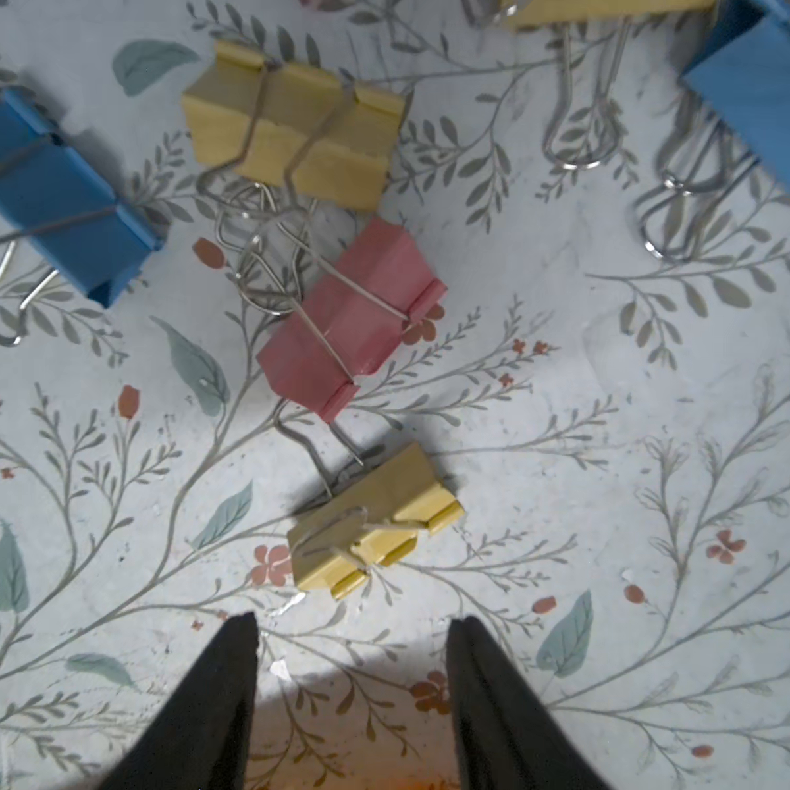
Depth estimate for the pink clip at (354, 320), please. (Unit: millimetres) The z-distance from the camera to the pink clip at (354, 320) is 120 mm.
What's the forward offset of the yellow clip at (374, 528) from the fingertips along the tool axis, in millimetres? The along-axis distance from the fingertips to the yellow clip at (374, 528) works out to 33 mm.
To get the tool pointing straight at the pink clip at (354, 320), which way do I go and by how much, in millimetres? Pointing the fingers straight at the pink clip at (354, 320) calls for a shift of 2 mm to the left and 49 mm up.
side-to-side offset of the yellow clip at (374, 528) from fingertips
(Unit: millimetres) Measured left/right from the fingertips, the yellow clip at (374, 528) sits 4 mm to the right.
